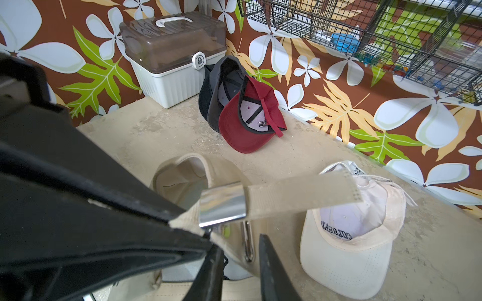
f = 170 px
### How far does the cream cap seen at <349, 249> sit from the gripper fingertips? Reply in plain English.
Approximately 373 mm.

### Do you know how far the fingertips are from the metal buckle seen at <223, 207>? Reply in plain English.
37 mm, roughly.

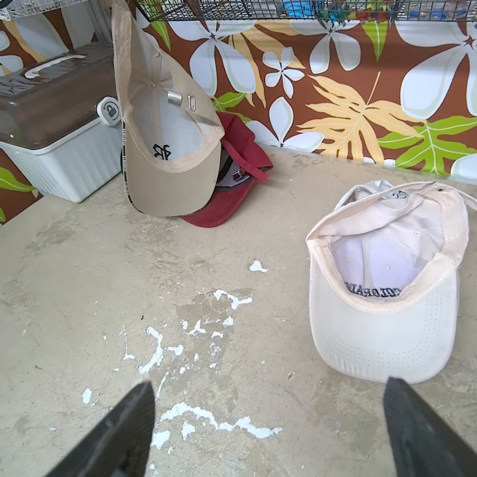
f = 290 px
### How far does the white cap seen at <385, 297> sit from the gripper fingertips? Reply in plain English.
Approximately 343 mm.

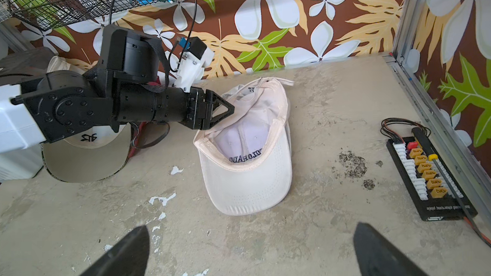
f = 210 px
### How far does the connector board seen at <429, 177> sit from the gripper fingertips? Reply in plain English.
Approximately 385 mm.

